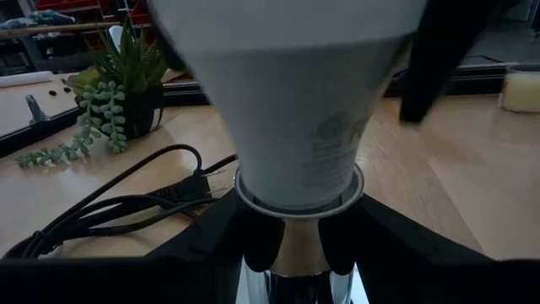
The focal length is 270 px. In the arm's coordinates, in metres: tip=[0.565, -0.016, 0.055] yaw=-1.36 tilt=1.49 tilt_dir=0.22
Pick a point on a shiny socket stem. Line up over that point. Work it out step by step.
Shiny socket stem: at (297, 269)
Spot straight below the gripper: (302, 294)
Error right in the picture ≈ -0.002 m
Error up in the picture ≈ -0.028 m (as if seen from straight overhead; perspective puts the point's pixel above the landing spot)
Picture right, in the arm's axes = (cos(yaw), sin(yaw)) = (cos(-1.36), sin(-1.36)) = (0.209, -0.978)
Picture up, in the arm's axes = (-sin(yaw), cos(yaw)) = (0.978, 0.209)
Move = error right × picture right + error up × picture up = -0.002 × (0.209, -0.978) + (-0.028) × (0.978, 0.209) = (-0.028, -0.004) m
New position = tip + move = (0.565, -0.016) + (-0.028, -0.004) = (0.537, -0.020) m
Distance to move = √((-0.028)² + (-0.004)²) = 0.028 m
Already lined up (within 0.02 m)? 0.028 ≥ 0.02, so no
